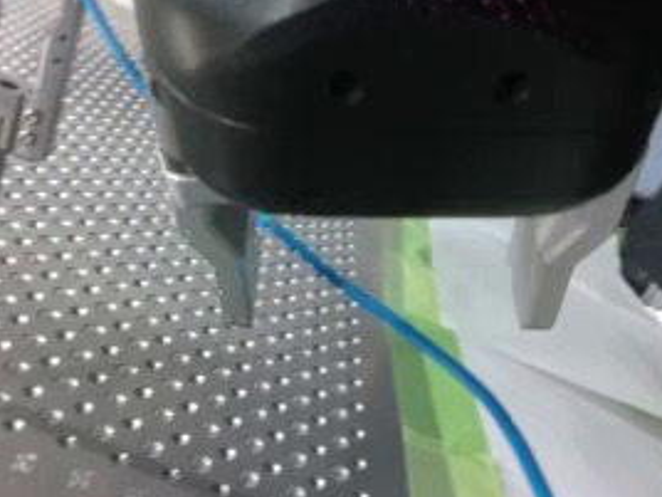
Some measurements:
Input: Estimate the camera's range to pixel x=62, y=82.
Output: Approx. 9.0in
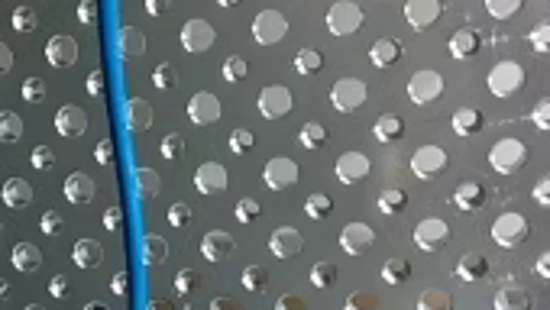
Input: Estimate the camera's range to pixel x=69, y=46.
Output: Approx. 11.1in
